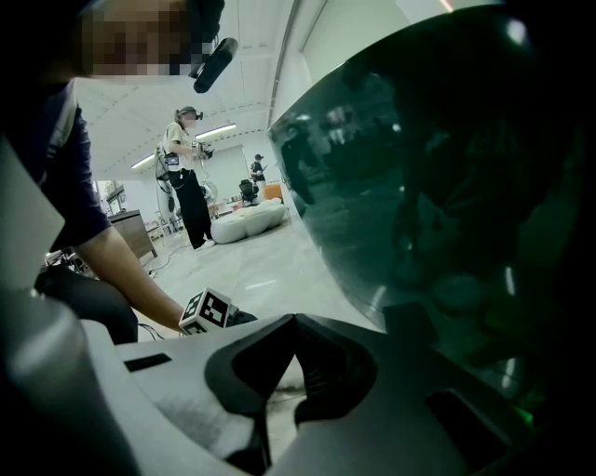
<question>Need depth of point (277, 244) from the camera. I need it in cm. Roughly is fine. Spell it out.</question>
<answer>One hundred eight centimetres.</answer>
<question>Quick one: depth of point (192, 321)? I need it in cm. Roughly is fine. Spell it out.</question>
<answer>Eighteen centimetres.</answer>
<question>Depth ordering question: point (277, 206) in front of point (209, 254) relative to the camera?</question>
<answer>No.</answer>
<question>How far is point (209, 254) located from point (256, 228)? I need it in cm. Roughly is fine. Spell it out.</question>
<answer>Fifty-two centimetres.</answer>
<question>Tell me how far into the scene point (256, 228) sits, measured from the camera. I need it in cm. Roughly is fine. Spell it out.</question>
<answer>One hundred thirty-four centimetres.</answer>
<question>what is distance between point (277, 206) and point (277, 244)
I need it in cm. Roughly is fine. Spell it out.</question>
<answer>Fifty-six centimetres.</answer>
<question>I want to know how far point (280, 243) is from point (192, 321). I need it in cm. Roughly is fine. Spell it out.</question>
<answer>Ninety centimetres.</answer>
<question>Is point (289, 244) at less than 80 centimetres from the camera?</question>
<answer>No.</answer>
